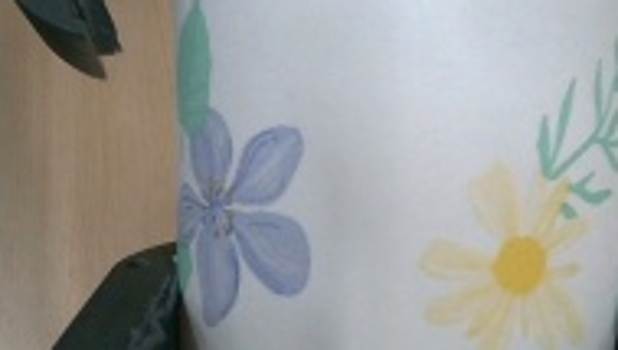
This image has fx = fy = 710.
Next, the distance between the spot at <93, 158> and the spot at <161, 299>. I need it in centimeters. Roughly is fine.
17

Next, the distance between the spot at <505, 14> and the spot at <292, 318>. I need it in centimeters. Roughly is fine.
4

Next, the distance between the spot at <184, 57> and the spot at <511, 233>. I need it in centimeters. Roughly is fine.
4

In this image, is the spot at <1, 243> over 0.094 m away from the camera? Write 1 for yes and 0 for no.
1

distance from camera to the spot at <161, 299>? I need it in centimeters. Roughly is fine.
8

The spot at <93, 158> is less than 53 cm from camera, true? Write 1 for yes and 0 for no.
1

